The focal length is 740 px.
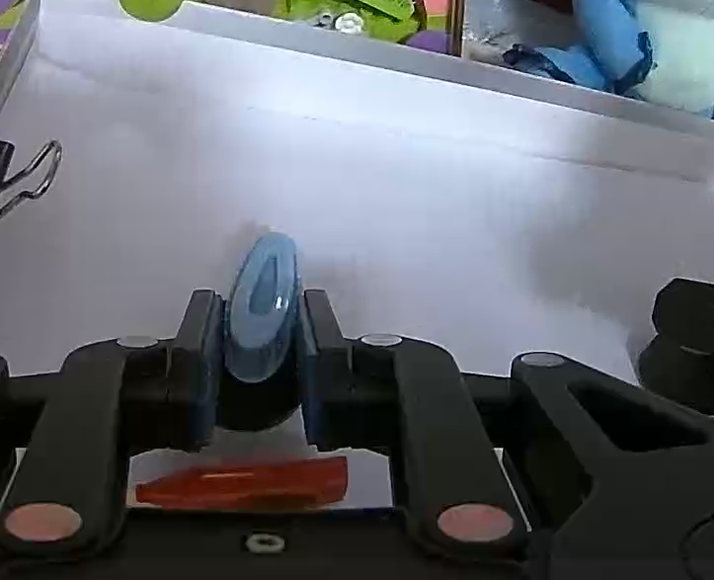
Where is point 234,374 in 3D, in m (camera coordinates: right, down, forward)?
(-0.025, 0.018, 0.153)

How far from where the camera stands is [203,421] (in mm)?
100

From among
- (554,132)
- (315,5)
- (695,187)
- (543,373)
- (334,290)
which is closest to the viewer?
(543,373)

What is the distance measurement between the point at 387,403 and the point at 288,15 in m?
0.174

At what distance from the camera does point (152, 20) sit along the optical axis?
213mm

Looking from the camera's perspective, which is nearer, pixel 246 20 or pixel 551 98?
pixel 246 20

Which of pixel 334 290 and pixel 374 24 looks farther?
pixel 374 24

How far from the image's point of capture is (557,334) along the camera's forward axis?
217mm

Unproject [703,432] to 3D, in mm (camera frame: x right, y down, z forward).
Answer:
(41, 19, 80)

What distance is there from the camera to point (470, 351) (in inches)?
7.97

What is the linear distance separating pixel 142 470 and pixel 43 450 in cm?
8.1

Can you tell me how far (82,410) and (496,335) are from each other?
0.478ft

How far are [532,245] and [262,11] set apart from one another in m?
0.118

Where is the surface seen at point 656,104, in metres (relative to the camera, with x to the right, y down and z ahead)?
(0.131, -0.073, 0.293)

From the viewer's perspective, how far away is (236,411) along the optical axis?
0.158 meters

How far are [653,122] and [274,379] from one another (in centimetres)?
19.8

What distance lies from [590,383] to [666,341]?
14.1 centimetres

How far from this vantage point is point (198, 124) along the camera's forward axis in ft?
0.719

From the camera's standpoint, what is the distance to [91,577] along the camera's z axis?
2.24 inches

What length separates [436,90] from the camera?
0.243 meters

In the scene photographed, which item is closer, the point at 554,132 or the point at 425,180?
the point at 425,180

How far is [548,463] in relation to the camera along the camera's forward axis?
0.085m

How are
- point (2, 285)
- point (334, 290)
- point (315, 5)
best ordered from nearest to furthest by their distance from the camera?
point (2, 285)
point (334, 290)
point (315, 5)
